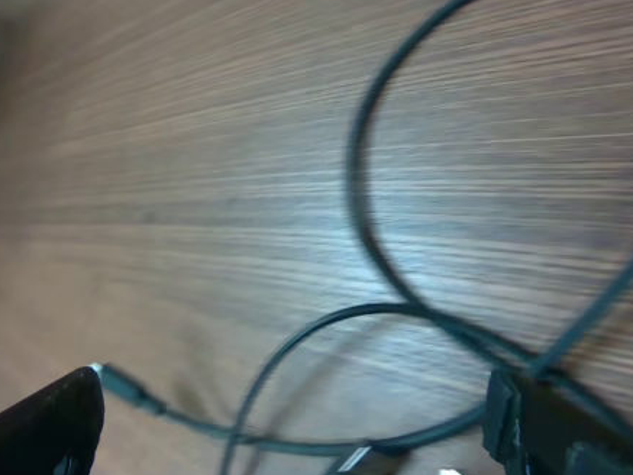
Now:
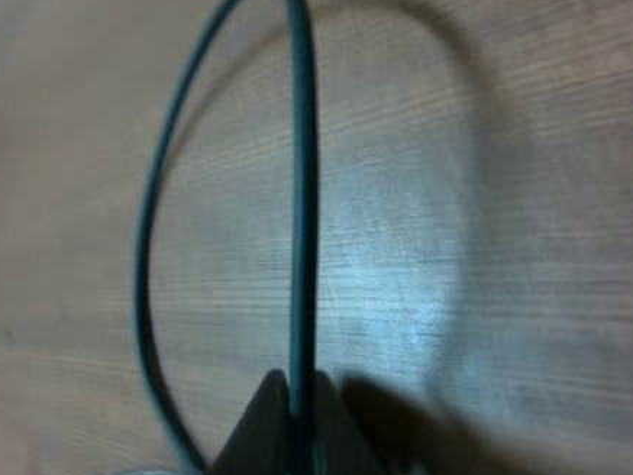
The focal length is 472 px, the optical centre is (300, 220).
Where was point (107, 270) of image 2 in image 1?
[295, 160]
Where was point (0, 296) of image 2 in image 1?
[133, 182]
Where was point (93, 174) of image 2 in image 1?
[270, 77]
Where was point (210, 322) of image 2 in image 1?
[436, 202]
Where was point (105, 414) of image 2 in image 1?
[293, 279]
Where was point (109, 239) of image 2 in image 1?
[295, 134]
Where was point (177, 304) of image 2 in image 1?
[392, 188]
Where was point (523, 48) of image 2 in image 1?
out of view
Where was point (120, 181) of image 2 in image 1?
[311, 84]
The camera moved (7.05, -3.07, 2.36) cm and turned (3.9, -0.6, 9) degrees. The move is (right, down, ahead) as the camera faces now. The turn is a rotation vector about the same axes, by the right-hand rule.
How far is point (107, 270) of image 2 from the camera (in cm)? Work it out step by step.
In image 1: (295, 160)
Lens distortion: small
Corrected for the turn = (295, 160) rotated by (-3.9, 0.6, -9) degrees = (293, 193)
Shift in x = 293 − 107 = 186 px
Pixels from centre = 293 − 300 = -7 px
Depth = (focal length × move right − pixels from centre × move ahead) ÷ shift = (472 × 7.05 − (-7) × 2.36) ÷ 186 = (3327.6 − (-16.52)) ÷ 186 = 3344.12 ÷ 186 = 18.0 cm
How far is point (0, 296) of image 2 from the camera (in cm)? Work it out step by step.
In image 1: (133, 182)
Lens distortion: small
Corrected for the turn = (133, 182) rotated by (-3.9, 0.6, -9) degrees = (137, 240)
Shift in x = 137 − 0 = 137 px
Pixels from centre = 137 − 300 = -163 px
Depth = (focal length × move right − pixels from centre × move ahead) ÷ shift = (472 × 7.05 − (-163) × 2.36) ÷ 137 = (3327.6 − (-384.68)) ÷ 137 = 3712.28 ÷ 137 = 27.1 cm
